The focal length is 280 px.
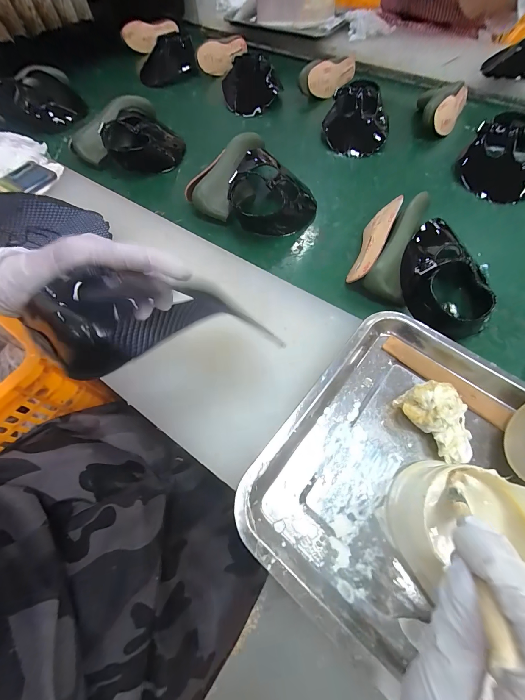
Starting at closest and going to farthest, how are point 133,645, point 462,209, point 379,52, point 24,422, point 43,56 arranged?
1. point 133,645
2. point 24,422
3. point 462,209
4. point 379,52
5. point 43,56

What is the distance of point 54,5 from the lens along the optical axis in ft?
2.476

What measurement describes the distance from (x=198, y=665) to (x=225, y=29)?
1.512 meters

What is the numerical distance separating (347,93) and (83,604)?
909 millimetres

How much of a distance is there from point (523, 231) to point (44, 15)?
50.52 inches

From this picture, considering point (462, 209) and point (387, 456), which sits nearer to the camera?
point (387, 456)

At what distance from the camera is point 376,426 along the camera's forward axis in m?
0.290

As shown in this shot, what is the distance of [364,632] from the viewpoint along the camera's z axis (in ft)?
0.705

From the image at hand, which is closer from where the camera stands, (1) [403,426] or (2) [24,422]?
(1) [403,426]

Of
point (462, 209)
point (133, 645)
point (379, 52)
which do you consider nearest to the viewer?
point (133, 645)

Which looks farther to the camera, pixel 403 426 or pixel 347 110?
pixel 347 110

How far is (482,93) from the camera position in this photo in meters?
0.635

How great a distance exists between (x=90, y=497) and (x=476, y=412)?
41.8 centimetres

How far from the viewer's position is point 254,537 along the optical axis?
23.9 cm

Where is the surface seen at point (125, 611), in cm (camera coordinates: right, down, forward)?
(-12.8, 24.4, 27.9)

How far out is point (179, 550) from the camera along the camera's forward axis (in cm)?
34.9

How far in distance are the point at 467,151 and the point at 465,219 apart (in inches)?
7.68

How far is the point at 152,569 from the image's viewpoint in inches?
11.77

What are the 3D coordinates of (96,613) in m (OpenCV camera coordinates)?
(-0.148, 0.236, 0.268)

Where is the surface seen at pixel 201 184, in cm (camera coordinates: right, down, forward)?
(-11.1, -30.5, 49.3)

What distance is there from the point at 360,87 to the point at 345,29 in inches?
13.77

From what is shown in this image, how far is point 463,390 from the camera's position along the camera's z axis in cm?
29.7

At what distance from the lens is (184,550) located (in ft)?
1.146
